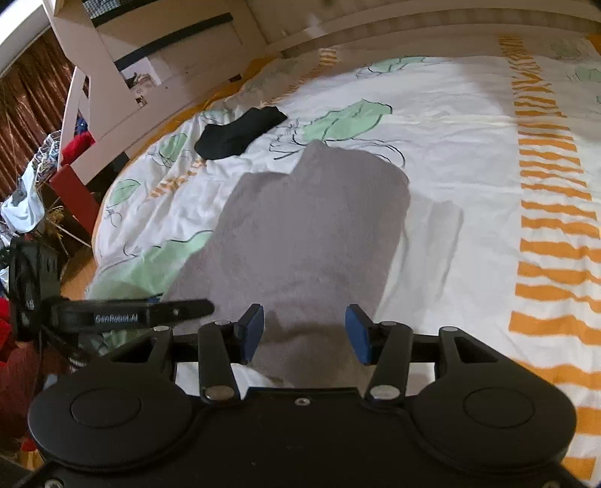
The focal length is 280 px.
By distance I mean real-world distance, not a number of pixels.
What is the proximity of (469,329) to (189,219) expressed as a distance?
47.1 centimetres

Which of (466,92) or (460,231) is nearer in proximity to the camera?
(460,231)

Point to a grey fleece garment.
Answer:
(300,233)

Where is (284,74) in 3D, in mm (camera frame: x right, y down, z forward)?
(-94, -806, 1126)

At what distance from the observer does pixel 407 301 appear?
0.210m

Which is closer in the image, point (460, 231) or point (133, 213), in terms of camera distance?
point (460, 231)

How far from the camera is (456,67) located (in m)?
0.546

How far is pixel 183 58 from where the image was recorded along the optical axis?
3.405ft

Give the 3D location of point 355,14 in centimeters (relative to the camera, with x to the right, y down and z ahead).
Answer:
(23.4, -106.6, 93.5)

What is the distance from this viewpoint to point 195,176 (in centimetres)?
71.1

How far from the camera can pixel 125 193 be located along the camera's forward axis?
0.726m

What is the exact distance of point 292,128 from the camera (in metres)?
0.667

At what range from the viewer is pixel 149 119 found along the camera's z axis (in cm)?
98.9

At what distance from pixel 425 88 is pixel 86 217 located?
48.22 inches

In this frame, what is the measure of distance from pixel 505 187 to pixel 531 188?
0.033 metres

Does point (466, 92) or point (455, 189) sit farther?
point (466, 92)

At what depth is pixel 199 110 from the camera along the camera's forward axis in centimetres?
110.3

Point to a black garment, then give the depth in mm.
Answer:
(240,131), 709 mm

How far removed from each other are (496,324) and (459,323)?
0.029 metres
